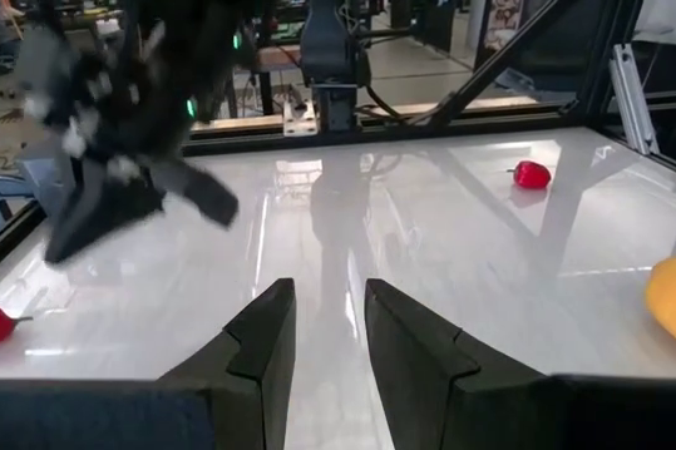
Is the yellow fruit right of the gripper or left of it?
right

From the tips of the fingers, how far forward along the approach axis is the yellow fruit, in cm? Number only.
12.0

